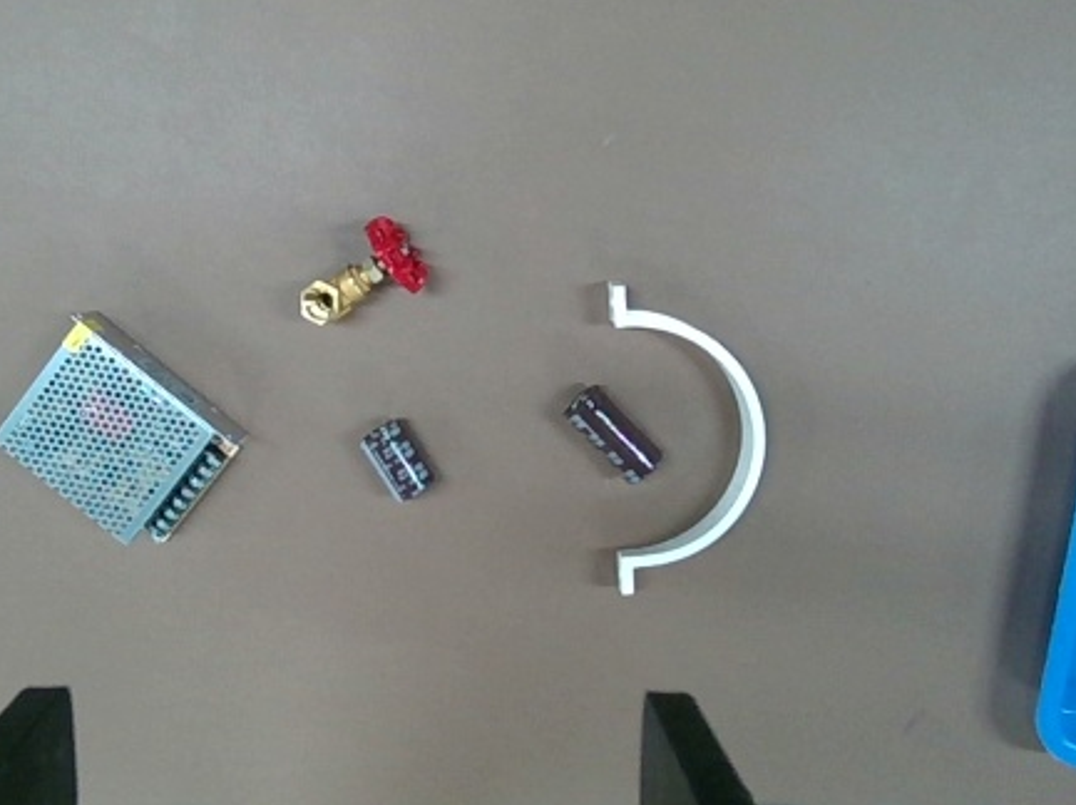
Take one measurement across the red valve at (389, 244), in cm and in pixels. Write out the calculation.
Real size ≈ 5.0 cm
Opposite edges: (374, 218), (418, 291)
Size in pixels = √((418 − 374)² + (291 − 218)²) = 85 px
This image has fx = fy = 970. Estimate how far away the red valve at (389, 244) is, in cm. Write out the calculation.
Depth = focal length × real size / size in pixels = 970 × 5.0 / 85 = 57.1 cm
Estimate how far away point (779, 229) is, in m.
0.598
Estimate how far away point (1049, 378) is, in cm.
60.3
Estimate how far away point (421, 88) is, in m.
0.596
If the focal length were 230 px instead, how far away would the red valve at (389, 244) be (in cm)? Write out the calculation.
Depth = focal length × real size / size in pixels = 230 × 5.0 / 85 = 13.5 cm
